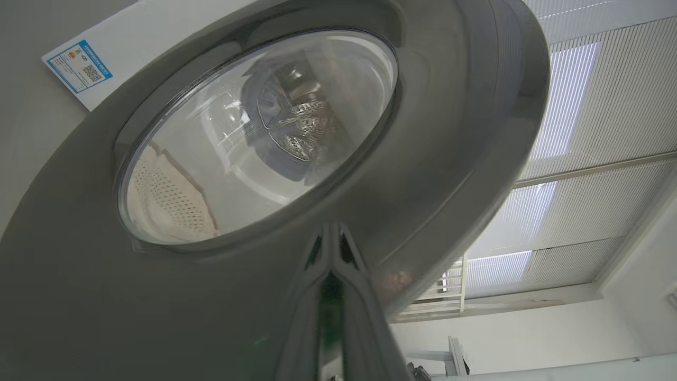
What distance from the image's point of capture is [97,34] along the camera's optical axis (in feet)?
1.30

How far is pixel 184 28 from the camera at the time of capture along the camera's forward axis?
0.39 m

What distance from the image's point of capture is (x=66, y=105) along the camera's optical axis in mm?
461

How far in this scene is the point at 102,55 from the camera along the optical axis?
16.51 inches

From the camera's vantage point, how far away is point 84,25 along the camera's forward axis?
386mm

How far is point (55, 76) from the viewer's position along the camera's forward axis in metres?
0.45

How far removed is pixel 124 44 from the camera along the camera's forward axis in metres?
0.41

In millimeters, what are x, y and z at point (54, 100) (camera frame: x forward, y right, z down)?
(442, -519, -155)

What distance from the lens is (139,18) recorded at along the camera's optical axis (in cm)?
37.8

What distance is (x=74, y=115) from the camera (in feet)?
1.55
